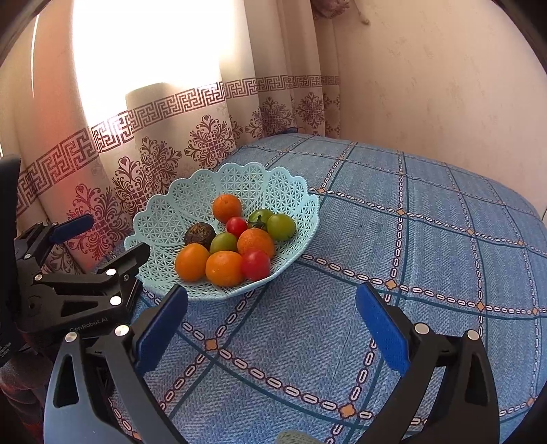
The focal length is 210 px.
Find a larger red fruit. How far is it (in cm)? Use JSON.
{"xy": [255, 262], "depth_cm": 17.7}
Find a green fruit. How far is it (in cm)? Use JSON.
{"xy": [282, 227], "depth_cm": 21.3}
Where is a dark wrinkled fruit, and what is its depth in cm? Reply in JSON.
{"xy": [202, 233], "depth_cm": 23.2}
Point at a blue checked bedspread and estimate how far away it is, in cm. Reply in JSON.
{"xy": [274, 343], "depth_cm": 15.7}
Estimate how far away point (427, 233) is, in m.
0.225
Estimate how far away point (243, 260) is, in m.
0.185
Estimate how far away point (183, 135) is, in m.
0.419
